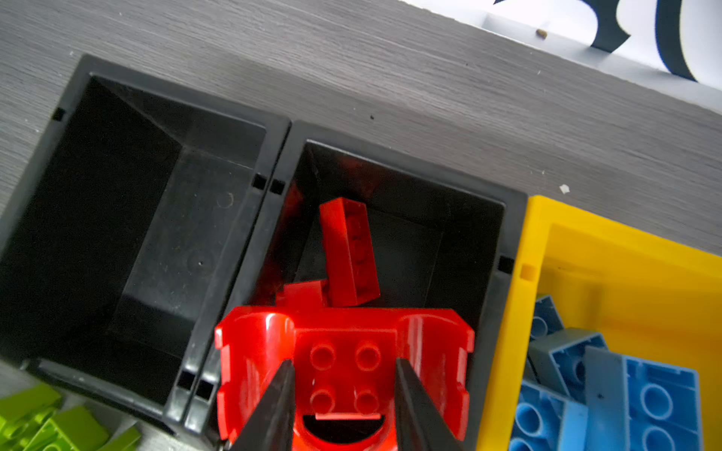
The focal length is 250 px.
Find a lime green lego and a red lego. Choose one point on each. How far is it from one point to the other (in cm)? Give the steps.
Lime green lego: at (71, 431), depth ≈ 16.0 cm
Red lego: at (344, 218), depth ≈ 16.0 cm
Difference across the image ≈ 21.5 cm
Depth difference = 16.0 − 16.0 = 0.0 cm
Distance = √(difference across the image² + depth difference²) = √(21.5² + 0.0²) = 21.5 cm
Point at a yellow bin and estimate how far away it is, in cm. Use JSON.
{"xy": [643, 288], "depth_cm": 15.0}
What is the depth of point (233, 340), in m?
0.092
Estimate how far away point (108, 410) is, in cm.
18.1
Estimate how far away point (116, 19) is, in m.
0.243
